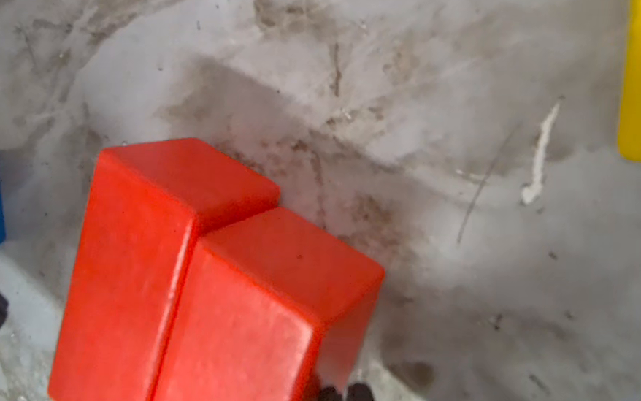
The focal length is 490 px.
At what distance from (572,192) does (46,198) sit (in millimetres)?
154

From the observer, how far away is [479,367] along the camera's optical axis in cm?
10.3

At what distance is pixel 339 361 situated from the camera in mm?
102

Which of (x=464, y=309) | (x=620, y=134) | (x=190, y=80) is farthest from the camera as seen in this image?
(x=190, y=80)

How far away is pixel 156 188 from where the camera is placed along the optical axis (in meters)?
0.098

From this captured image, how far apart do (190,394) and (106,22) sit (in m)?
0.097

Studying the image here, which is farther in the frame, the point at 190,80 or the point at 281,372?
the point at 190,80

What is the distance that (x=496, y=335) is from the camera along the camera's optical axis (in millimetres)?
100

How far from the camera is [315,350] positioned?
0.086 meters

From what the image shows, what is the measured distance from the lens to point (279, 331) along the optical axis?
87 millimetres

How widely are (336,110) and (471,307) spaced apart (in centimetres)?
4.8

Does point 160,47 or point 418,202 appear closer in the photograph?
point 418,202

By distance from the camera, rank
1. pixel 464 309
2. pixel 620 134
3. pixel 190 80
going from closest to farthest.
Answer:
1. pixel 620 134
2. pixel 464 309
3. pixel 190 80

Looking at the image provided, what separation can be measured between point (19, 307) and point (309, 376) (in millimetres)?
136

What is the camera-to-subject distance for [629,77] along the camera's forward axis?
7.0 centimetres

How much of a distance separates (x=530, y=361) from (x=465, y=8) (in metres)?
0.065

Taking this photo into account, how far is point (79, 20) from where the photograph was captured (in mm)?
144

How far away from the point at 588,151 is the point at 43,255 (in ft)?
0.534

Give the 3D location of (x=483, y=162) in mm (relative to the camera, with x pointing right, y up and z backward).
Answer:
(32, 7, -95)

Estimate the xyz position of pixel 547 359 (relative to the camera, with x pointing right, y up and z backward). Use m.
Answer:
(0.043, -0.028, -0.096)

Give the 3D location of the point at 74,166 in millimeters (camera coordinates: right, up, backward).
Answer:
(-75, 11, -154)

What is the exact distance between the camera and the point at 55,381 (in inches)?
4.84
